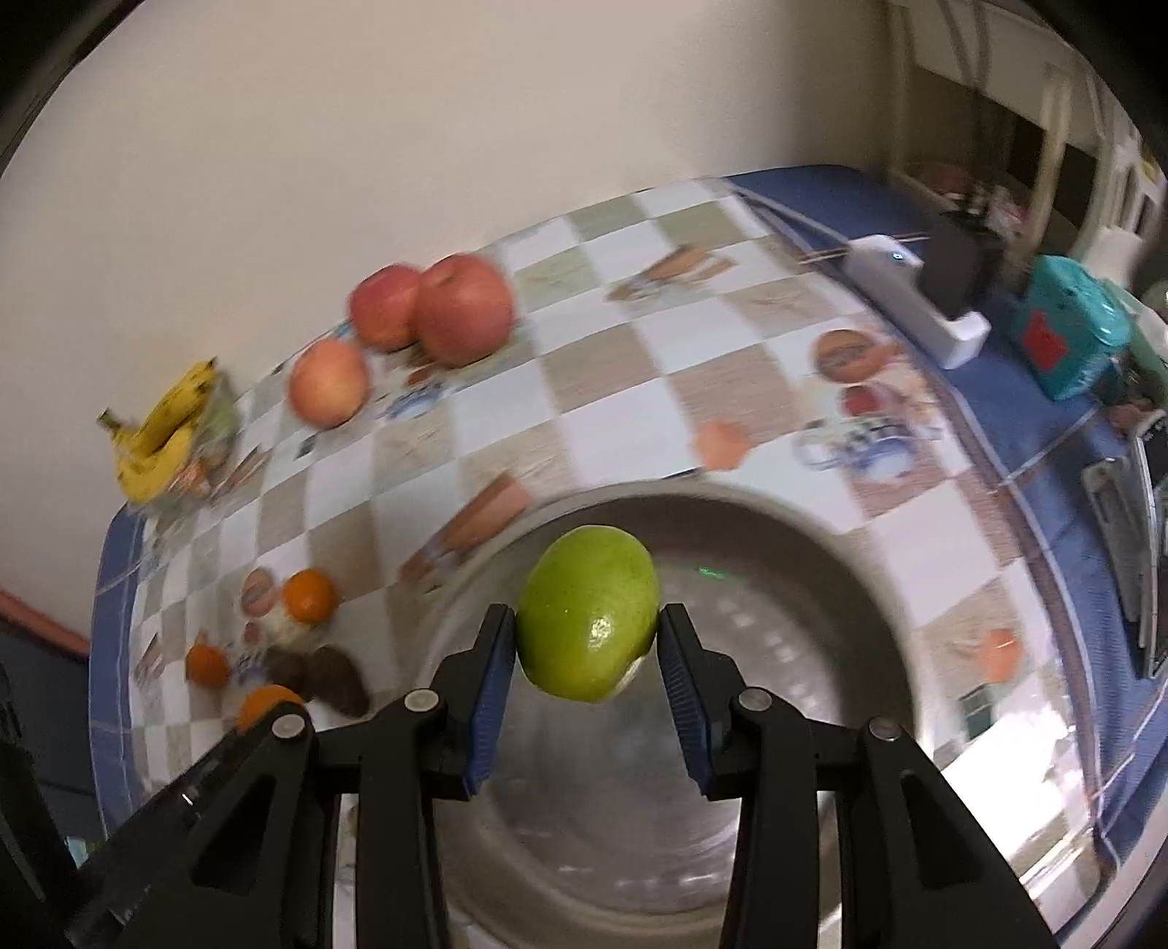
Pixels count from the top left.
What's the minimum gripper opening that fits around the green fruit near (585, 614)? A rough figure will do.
4 centimetres
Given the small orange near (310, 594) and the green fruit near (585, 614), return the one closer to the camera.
the green fruit
